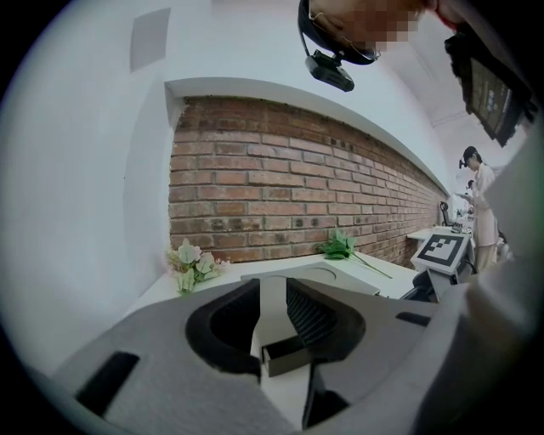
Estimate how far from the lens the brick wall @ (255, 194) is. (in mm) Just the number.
479
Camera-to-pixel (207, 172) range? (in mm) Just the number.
430
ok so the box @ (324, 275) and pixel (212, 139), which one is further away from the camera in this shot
pixel (212, 139)
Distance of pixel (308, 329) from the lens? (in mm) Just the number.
68
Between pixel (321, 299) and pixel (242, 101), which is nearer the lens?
pixel (321, 299)
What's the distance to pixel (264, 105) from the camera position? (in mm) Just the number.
476
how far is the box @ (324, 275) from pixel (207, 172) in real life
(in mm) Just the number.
496
